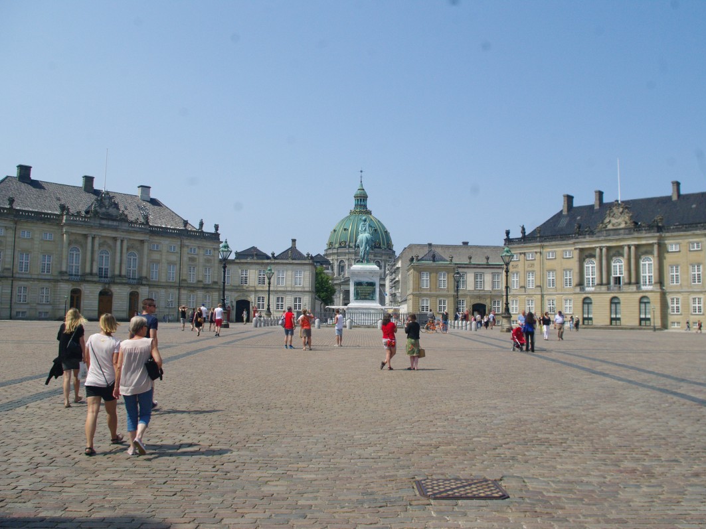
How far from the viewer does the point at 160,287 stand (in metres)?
76.2

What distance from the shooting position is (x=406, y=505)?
18.7 feet

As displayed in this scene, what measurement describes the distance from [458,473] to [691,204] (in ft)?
239

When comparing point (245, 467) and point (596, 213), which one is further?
point (596, 213)

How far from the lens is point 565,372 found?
17.0 m

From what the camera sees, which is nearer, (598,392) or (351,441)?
(351,441)

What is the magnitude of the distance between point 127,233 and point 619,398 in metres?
68.8

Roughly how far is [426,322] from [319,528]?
163 feet

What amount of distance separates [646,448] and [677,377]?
8981mm

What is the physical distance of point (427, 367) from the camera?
59.4 feet

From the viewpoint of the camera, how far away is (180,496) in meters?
5.95

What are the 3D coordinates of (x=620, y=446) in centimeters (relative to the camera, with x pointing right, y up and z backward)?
(338, -230, -798)

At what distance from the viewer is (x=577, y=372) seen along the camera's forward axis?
17.0 metres

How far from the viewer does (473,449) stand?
773 cm

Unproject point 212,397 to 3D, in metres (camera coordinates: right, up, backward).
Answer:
(-2.58, -2.45, -11.77)

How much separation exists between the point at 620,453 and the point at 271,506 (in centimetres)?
442

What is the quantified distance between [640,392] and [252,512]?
32.7 feet

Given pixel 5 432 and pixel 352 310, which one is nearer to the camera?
pixel 5 432

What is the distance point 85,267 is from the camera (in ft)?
232

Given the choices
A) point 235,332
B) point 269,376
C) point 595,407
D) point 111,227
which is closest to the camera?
point 595,407

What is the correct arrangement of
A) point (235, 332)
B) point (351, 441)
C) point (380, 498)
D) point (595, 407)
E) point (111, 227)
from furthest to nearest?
point (111, 227), point (235, 332), point (595, 407), point (351, 441), point (380, 498)

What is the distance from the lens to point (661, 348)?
29.5 meters

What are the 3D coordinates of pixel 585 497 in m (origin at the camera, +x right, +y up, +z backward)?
(2.20, -2.20, -5.97)
